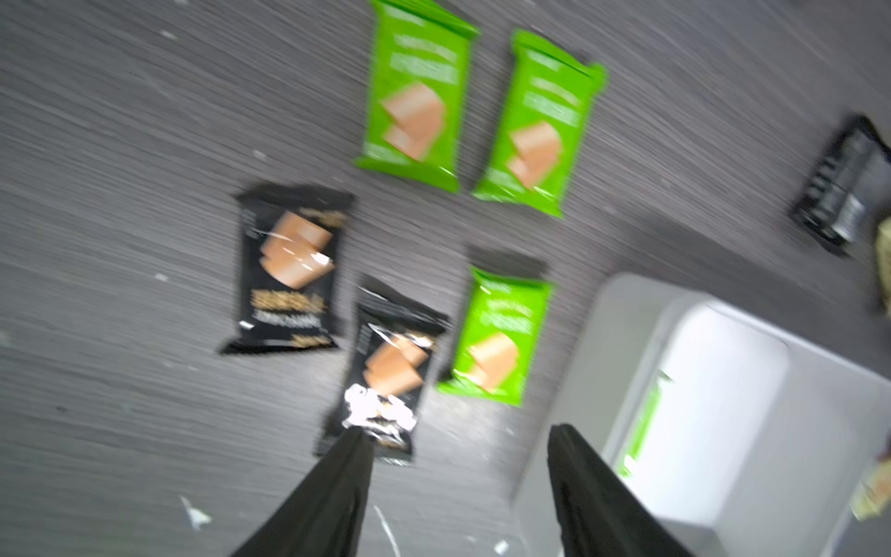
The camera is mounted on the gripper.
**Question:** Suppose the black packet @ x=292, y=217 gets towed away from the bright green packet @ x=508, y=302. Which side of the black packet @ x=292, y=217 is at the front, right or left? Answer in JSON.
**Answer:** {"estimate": "left"}

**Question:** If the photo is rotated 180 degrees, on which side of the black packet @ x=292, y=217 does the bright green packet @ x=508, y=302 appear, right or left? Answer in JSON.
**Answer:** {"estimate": "left"}

